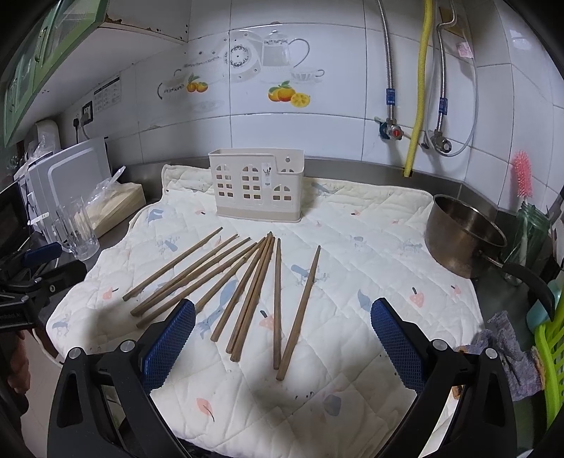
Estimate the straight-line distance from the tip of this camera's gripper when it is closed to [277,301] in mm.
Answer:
146

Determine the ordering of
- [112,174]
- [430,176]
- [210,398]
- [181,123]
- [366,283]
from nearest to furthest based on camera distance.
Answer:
1. [210,398]
2. [366,283]
3. [430,176]
4. [181,123]
5. [112,174]

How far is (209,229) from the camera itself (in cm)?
42.7

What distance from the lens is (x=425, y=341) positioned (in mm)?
65

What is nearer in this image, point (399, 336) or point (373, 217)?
point (399, 336)

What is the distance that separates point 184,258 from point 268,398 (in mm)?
269

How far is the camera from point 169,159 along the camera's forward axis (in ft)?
1.797

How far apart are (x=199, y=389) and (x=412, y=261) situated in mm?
373

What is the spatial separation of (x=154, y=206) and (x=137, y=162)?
24.6 cm

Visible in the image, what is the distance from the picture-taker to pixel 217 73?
0.409 meters

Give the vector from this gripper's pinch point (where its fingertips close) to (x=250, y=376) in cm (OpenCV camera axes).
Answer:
(-3.2, 10.1, 5.6)

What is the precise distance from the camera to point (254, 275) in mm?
307

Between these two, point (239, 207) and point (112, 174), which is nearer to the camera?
point (239, 207)

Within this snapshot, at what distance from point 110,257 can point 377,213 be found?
1.939 ft

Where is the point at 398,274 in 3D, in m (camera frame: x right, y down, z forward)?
(0.186, 0.055, 0.307)

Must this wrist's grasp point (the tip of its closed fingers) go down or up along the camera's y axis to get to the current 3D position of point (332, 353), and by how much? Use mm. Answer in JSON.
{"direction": "down", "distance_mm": 86}

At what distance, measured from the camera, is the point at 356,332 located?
0.746 ft

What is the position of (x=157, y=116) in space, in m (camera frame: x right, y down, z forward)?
(-0.363, -0.362, 0.487)

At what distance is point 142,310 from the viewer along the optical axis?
0.244 metres

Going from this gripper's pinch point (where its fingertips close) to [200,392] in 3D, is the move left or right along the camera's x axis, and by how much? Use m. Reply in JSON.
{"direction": "left", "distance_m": 0.081}

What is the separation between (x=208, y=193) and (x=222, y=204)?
0.111 m

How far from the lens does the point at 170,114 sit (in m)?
0.481

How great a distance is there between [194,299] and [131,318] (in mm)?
100

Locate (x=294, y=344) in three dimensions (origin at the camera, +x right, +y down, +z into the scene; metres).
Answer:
(0.014, 0.114, 0.219)

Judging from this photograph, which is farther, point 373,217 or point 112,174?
point 112,174

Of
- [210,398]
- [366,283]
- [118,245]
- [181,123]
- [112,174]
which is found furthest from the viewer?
[112,174]

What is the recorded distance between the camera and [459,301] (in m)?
0.245
